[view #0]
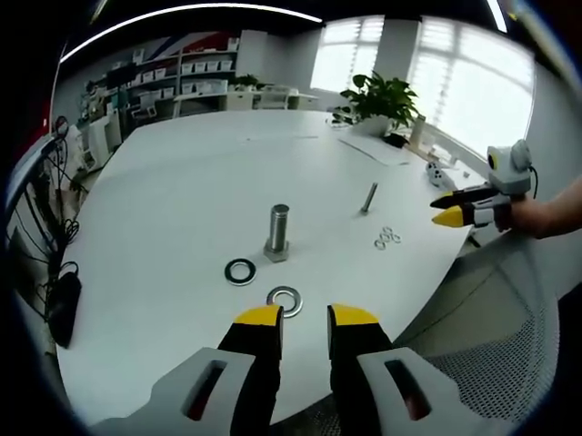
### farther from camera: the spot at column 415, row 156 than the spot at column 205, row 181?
yes

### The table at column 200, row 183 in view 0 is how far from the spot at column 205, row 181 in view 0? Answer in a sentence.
They're about 12 millimetres apart.

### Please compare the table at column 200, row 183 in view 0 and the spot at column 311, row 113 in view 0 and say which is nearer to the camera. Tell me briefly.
Closer: the table at column 200, row 183 in view 0

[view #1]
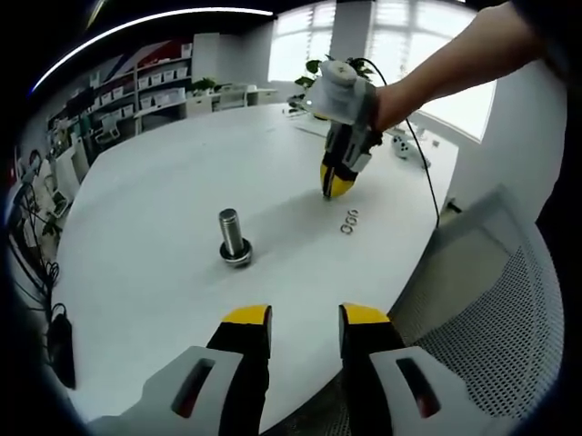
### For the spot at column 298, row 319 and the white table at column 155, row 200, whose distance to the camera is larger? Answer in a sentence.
It's the white table at column 155, row 200.

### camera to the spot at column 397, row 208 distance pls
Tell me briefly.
About 329 millimetres.

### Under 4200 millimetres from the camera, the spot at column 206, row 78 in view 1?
yes

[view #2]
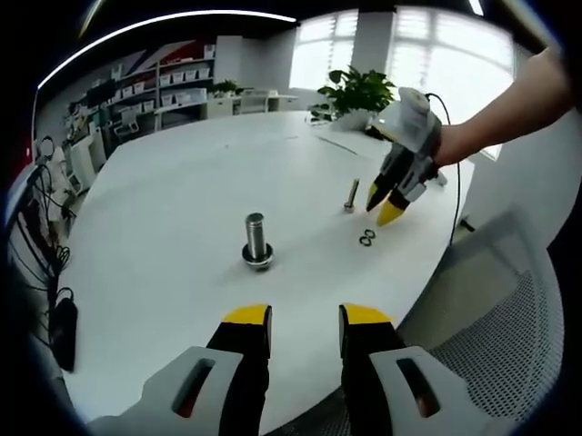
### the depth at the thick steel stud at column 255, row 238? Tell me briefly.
191 millimetres.

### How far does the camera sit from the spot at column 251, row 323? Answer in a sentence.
The depth is 84 millimetres.

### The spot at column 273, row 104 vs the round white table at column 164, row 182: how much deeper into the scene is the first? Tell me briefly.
Looks like 2451 millimetres.

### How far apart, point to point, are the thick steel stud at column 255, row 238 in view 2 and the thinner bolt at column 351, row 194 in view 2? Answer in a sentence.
My estimate is 182 millimetres.

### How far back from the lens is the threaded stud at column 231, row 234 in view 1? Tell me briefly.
Approximately 181 millimetres.

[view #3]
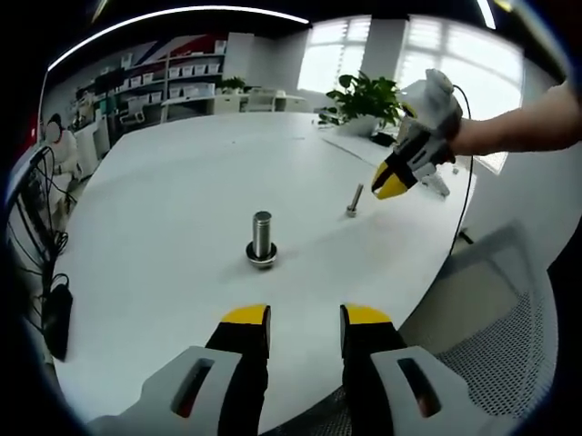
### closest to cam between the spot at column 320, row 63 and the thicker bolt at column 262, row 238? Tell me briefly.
Should be the thicker bolt at column 262, row 238.

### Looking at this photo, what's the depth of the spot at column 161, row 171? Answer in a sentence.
I'd estimate 354 millimetres.

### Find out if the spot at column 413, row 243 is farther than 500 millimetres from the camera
no

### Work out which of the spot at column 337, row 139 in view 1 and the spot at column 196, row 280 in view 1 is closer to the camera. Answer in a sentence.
That would be the spot at column 196, row 280 in view 1.

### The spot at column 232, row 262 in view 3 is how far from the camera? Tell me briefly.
About 216 millimetres.

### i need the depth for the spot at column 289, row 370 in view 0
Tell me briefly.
About 132 millimetres.

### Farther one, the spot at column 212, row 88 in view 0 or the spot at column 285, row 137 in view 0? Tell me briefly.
Probably the spot at column 212, row 88 in view 0.

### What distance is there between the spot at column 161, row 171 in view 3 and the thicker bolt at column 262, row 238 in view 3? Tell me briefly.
357 millimetres or so.

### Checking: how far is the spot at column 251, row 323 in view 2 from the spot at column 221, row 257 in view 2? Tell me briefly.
Roughly 158 millimetres in a straight line.

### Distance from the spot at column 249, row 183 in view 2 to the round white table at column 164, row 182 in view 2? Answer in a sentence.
The distance is about 208 millimetres.

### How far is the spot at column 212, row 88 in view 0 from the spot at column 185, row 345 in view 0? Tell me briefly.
About 3539 millimetres, straight-line.

